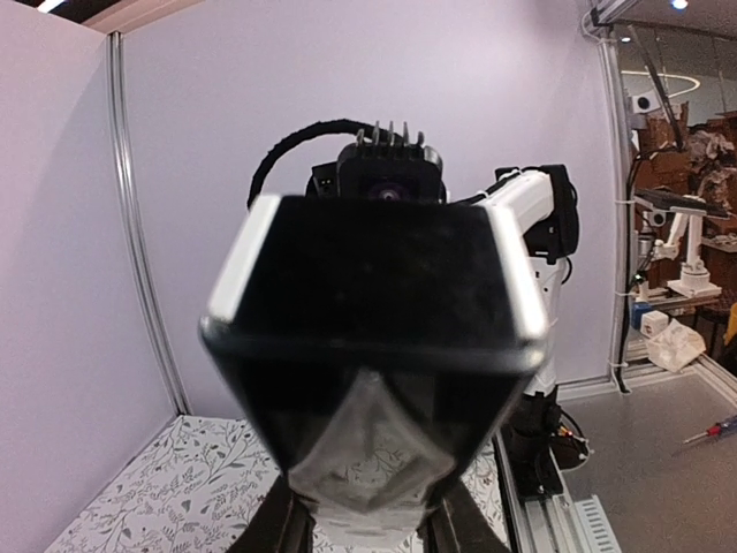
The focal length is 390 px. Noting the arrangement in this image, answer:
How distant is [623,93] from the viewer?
0.57 m

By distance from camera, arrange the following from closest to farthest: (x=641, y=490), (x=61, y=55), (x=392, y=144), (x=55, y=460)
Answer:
(x=392, y=144) < (x=641, y=490) < (x=55, y=460) < (x=61, y=55)

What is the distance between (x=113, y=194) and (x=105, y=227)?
0.273 ft

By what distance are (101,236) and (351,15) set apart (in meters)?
0.67

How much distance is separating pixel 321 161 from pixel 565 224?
0.45 metres

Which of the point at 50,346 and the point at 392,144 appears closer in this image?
the point at 392,144

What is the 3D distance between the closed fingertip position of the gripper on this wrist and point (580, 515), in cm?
51.9

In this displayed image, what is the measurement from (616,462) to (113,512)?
84.9 cm

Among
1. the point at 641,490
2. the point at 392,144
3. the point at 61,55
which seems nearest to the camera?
the point at 392,144

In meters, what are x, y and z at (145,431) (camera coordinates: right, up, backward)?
(-0.494, -0.360, -0.741)

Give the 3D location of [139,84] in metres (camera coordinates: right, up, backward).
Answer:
(-0.508, 0.421, -0.718)

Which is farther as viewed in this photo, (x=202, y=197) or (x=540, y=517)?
(x=202, y=197)

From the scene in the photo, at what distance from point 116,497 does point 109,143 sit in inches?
28.86

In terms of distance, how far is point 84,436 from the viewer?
569mm

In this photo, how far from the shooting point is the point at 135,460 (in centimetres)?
65.4

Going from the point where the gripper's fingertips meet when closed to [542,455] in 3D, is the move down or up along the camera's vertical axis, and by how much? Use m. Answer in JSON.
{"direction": "down", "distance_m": 0.237}

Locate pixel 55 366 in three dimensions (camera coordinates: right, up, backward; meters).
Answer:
(-0.553, -0.171, -0.538)

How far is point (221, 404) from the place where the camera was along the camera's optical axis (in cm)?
87.3

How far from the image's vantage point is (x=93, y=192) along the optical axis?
67.8 cm

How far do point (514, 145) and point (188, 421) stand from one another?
2.965 feet

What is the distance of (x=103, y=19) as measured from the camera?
200.9 cm

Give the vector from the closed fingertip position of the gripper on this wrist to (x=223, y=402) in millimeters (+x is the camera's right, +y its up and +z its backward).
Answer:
(-340, -264, -776)

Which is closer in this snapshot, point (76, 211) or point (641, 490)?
point (641, 490)

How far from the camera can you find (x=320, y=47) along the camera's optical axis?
2.161ft

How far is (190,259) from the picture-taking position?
0.80 meters

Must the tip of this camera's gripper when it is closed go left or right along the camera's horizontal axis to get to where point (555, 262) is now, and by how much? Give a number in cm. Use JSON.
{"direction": "right", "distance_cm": 24.1}

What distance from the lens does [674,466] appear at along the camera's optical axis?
1.413 feet
